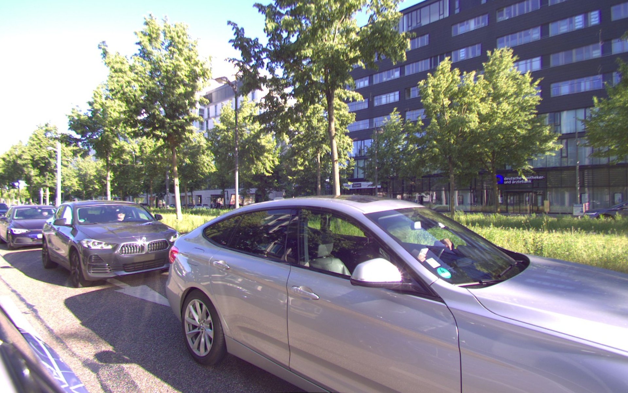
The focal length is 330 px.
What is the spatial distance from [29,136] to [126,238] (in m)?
50.9

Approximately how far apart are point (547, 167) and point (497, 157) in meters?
15.1

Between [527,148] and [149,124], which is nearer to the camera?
[149,124]

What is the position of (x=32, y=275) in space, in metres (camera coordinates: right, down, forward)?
(-5.84, 1.64, 6.90)

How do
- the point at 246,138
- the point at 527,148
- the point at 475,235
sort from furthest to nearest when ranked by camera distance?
the point at 246,138
the point at 527,148
the point at 475,235

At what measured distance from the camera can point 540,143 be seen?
2761 centimetres

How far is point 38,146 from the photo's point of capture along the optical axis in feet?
118

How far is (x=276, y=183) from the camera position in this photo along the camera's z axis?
46739 millimetres

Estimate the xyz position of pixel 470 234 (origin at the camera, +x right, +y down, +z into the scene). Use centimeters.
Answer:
(139, 33, 281)

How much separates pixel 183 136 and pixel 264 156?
14256mm

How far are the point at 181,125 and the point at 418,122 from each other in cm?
1277

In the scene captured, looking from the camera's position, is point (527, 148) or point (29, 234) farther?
point (527, 148)

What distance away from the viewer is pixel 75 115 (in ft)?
71.8

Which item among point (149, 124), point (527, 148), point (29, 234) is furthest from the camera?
point (527, 148)

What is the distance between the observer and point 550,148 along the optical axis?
27346 mm

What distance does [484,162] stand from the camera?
28.0m

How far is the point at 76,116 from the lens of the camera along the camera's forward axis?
861 inches

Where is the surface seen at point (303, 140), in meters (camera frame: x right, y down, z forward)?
(-0.47, -4.22, 25.55)

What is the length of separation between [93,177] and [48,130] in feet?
106

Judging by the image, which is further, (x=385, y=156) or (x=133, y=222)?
(x=385, y=156)

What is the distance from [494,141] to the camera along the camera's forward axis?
17.5 m

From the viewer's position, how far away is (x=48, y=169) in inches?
1393

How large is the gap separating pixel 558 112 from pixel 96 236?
43.9 meters
